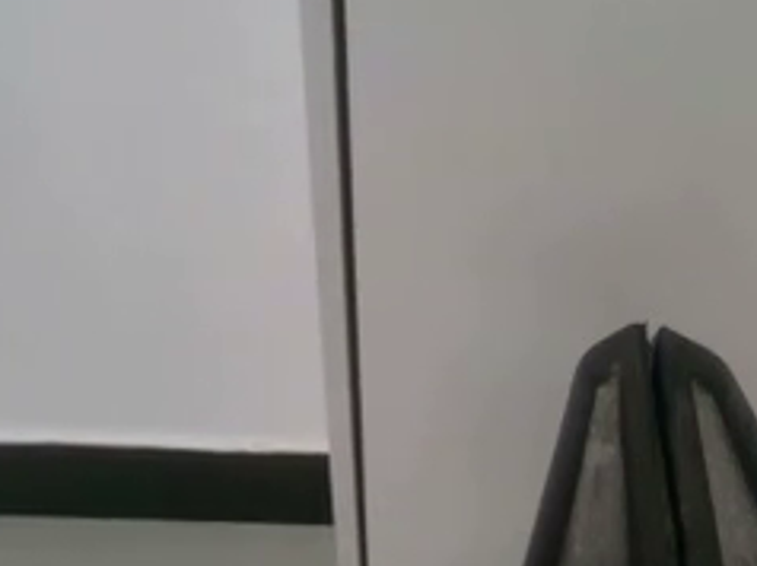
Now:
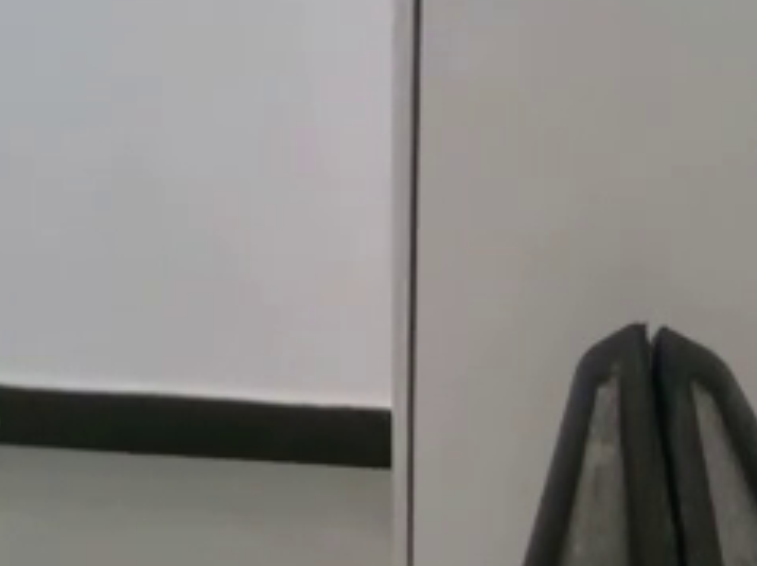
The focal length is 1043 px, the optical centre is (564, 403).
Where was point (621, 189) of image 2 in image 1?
[670, 138]
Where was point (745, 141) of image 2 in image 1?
out of view
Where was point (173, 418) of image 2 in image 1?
[72, 472]
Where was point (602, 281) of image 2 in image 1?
[637, 290]
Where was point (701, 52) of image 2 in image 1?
out of view
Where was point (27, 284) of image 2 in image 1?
out of view
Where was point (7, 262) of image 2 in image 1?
out of view
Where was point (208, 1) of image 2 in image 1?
out of view
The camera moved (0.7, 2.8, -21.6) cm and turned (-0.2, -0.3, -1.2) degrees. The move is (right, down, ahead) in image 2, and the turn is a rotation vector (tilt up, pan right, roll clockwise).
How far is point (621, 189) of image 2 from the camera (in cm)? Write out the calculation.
Match in image 1: (670, 138)
Lens distortion: small
With the camera's turn undone = (670, 138) rotated by (0.2, 0.3, 1.2) degrees = (681, 136)
Shift in x = 681 − 621 = 60 px
Pixels from centre = 681 − 564 = 117 px
Depth = (focal length × move right − pixels from centre × move ahead) / shift = (1043 × 0.7 − 117 × (-21.6)) / 60 = (730.1 − (-2527.2)) / 60 = 3257.3 / 60 = 54.3 cm
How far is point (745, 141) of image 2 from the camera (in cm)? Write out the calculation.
Match in image 1: out of view, so can't triangulate
Estimated depth ≈ 53.0 cm
